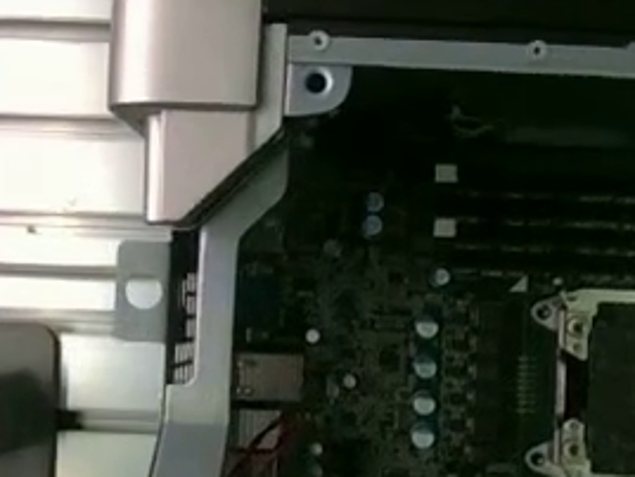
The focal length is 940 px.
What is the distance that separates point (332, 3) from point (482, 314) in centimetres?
17.3

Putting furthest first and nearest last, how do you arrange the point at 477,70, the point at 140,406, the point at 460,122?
the point at 140,406
the point at 460,122
the point at 477,70

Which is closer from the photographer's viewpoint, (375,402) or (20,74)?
(375,402)

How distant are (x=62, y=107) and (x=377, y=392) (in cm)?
17.4

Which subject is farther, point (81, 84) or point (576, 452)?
point (81, 84)

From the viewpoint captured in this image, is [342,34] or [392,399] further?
[392,399]

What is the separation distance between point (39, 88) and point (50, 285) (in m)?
0.08

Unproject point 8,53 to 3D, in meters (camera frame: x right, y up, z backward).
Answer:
(-0.128, 0.076, -0.395)

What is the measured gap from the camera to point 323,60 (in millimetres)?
217

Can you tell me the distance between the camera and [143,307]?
9.03 inches

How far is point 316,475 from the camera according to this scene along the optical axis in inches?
13.73

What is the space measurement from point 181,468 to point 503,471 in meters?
0.18

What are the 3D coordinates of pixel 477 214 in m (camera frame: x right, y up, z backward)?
(0.061, 0.009, -0.357)

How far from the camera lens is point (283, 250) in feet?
1.19

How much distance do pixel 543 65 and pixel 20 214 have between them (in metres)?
0.25

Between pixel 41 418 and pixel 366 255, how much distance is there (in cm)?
14.6

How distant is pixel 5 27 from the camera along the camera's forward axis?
0.40 meters

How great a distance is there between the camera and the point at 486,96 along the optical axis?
256 mm

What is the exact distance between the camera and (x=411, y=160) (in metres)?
0.36

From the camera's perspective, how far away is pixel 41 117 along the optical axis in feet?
1.29

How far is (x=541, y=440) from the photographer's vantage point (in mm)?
354

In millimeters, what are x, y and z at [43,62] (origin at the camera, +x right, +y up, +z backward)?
(-113, 72, -394)

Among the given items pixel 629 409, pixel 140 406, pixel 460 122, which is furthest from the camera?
pixel 140 406
